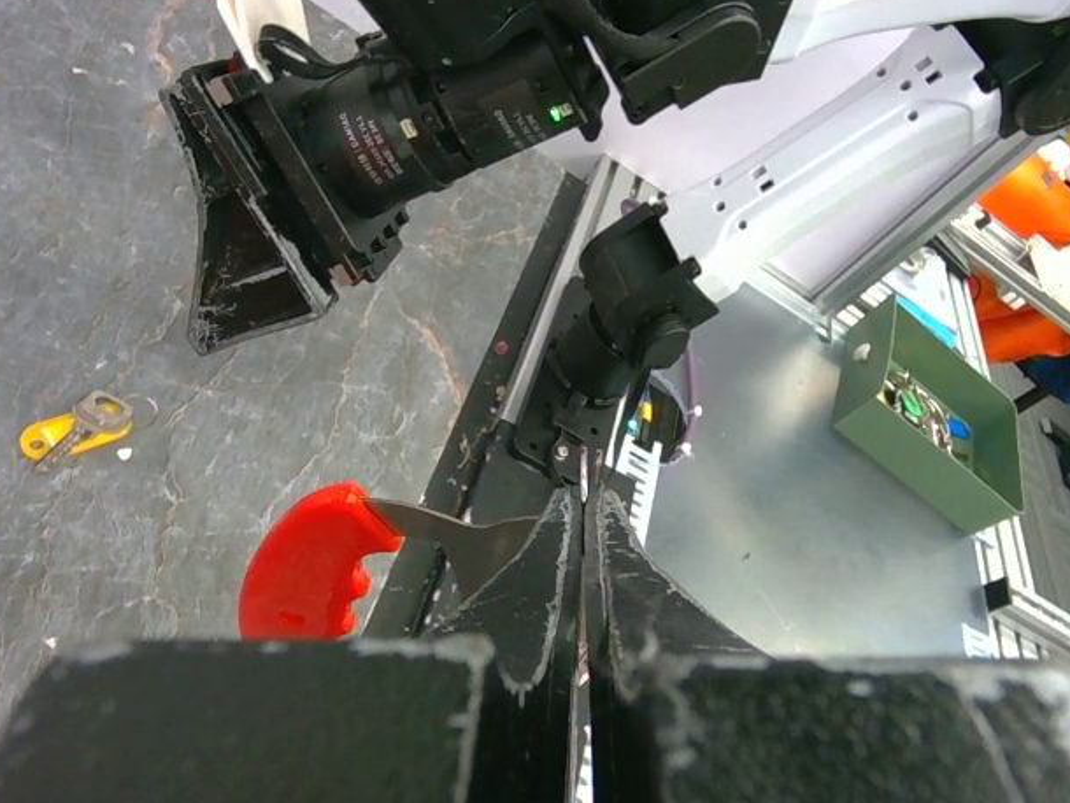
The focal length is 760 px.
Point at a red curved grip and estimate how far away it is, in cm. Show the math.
Position in the image: (306, 584)
Edge pixels: (264, 541), (362, 595)
Size in pixels = sqrt((362 - 264)^2 + (595 - 541)^2) = 112 px
Real size: about 2.6 cm
Distance from the camera = focal length * real size / size in pixels = 760 * 2.6 / 112 = 17.6 cm
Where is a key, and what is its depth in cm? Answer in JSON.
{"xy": [104, 414], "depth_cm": 39.0}
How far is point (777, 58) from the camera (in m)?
0.307
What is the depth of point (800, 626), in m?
0.575
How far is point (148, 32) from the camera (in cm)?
54.5
